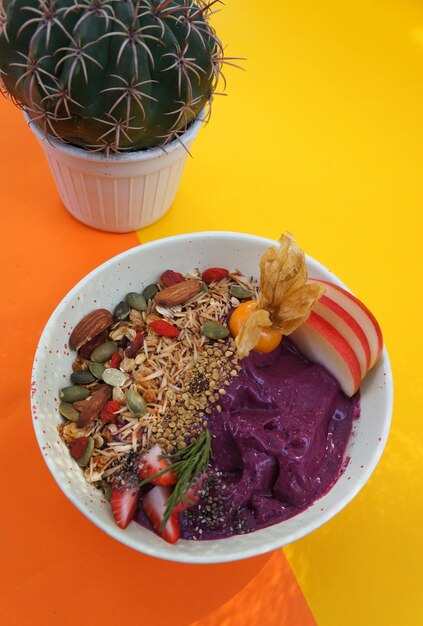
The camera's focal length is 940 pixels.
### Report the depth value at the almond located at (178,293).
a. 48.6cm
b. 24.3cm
a. 48.6cm

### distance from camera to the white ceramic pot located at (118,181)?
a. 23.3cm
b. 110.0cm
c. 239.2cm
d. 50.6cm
d. 50.6cm

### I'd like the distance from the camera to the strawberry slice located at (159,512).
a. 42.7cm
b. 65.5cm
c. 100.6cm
a. 42.7cm

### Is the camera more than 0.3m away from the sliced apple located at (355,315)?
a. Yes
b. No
a. Yes

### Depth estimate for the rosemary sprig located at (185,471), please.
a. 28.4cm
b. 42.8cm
b. 42.8cm

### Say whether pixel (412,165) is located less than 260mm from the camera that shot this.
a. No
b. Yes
a. No

